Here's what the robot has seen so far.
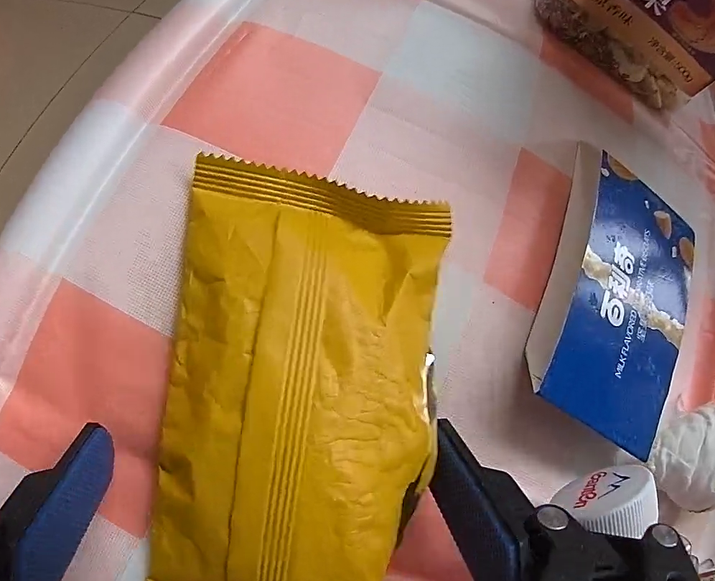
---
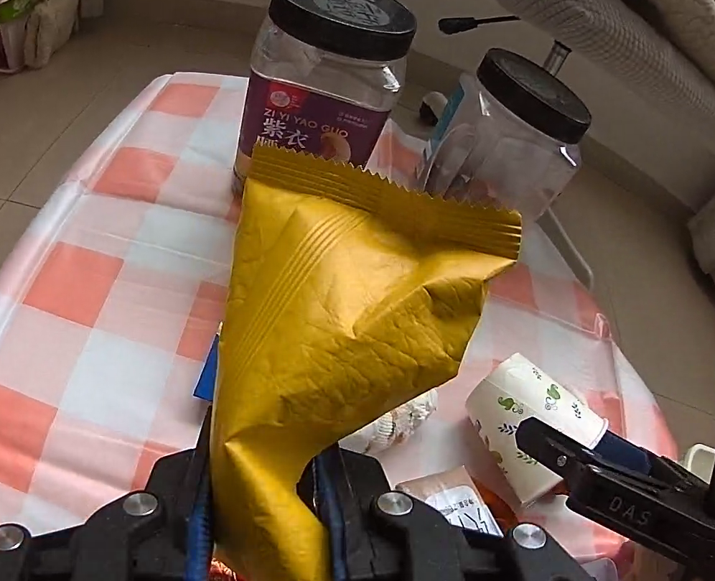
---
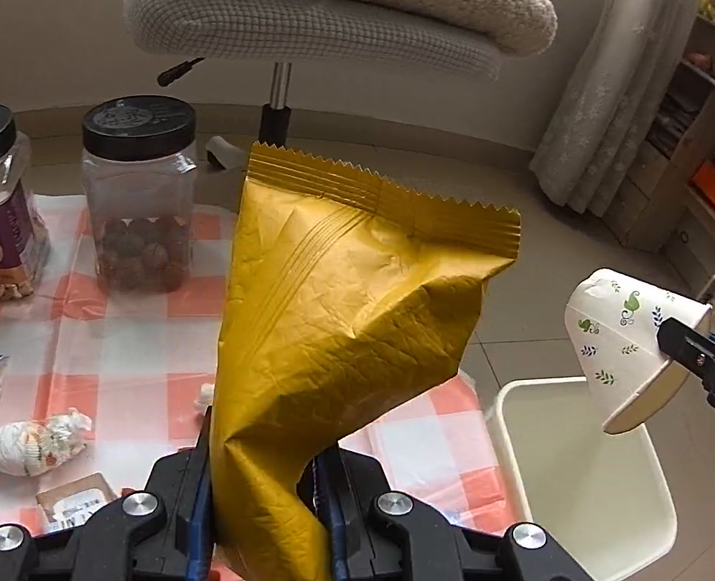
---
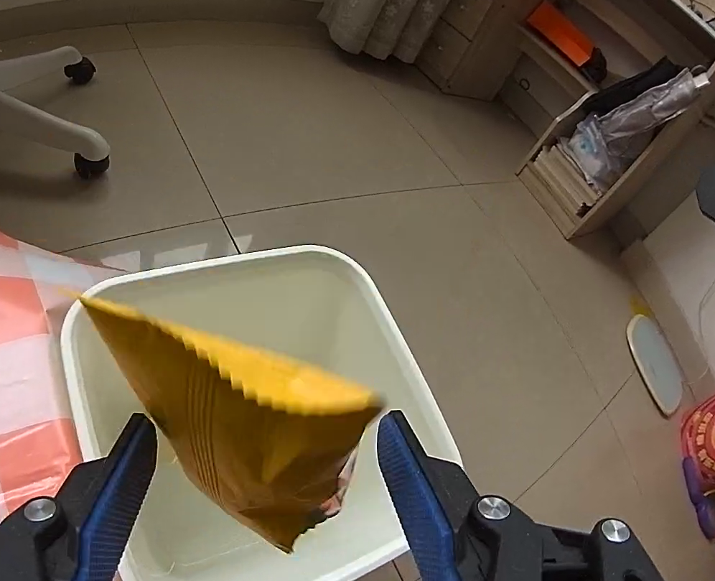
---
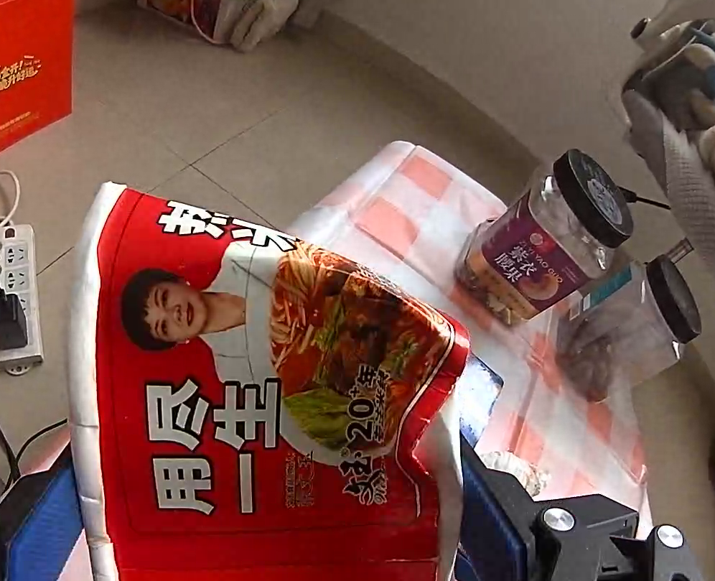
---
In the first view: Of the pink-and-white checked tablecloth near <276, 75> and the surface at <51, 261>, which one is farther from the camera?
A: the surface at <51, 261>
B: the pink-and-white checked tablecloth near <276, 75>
B

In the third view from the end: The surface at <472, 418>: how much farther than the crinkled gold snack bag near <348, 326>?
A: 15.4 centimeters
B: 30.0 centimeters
B

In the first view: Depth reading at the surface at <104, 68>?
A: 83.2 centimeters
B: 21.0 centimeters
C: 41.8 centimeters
C

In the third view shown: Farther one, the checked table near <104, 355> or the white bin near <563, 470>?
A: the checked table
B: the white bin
B

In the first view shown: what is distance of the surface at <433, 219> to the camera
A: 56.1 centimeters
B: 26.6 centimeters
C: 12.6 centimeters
C

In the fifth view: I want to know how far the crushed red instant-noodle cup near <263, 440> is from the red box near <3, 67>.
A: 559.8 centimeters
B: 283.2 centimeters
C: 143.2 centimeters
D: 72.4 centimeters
D

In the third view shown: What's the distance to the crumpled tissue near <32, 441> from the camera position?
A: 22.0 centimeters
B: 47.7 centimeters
A

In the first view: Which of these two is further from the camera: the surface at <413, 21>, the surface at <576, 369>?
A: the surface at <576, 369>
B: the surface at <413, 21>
B

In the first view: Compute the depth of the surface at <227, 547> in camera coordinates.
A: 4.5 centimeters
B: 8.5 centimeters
B

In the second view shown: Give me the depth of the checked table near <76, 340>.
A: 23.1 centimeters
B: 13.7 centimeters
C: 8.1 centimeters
A

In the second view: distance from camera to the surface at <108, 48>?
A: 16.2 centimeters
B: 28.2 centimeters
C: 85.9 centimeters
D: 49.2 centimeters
C

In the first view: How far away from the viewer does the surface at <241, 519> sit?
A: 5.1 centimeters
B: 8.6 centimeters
B

